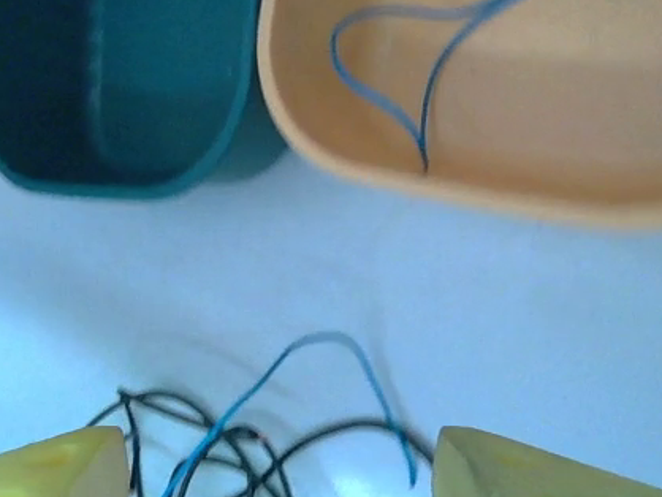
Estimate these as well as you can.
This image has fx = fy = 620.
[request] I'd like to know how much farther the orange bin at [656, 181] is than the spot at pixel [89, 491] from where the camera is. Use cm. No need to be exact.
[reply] Approximately 14 cm.
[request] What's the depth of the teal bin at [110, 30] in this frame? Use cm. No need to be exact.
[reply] Approximately 33 cm.
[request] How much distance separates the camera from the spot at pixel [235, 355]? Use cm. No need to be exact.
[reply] Approximately 30 cm.
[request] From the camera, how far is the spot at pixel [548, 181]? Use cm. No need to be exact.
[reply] Approximately 23 cm.
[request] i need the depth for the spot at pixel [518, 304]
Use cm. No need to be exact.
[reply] Approximately 24 cm.
